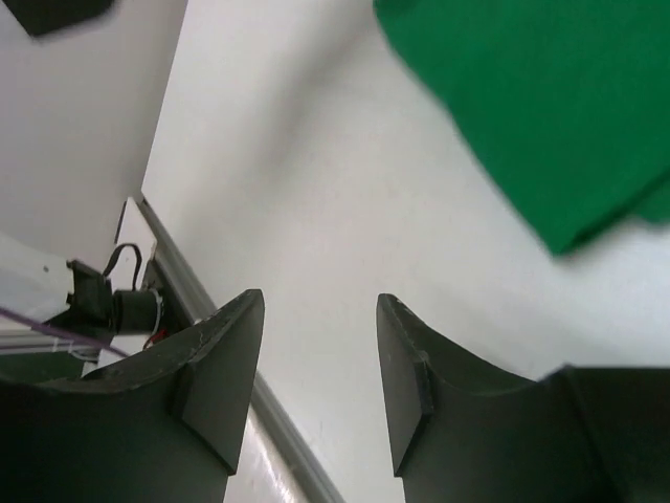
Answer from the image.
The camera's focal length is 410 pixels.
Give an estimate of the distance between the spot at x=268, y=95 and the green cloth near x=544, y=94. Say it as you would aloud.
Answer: thirty centimetres
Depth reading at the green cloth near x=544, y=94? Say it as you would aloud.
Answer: twenty-one centimetres
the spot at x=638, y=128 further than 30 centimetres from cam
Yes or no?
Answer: no
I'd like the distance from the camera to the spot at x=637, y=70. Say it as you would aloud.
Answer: eighteen centimetres
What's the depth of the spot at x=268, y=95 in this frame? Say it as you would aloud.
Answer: forty-three centimetres
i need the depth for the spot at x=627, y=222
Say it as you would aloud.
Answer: eighteen centimetres
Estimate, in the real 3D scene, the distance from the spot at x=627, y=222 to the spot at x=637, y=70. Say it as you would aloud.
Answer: seven centimetres
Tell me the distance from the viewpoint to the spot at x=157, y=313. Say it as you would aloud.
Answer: fifty-five centimetres
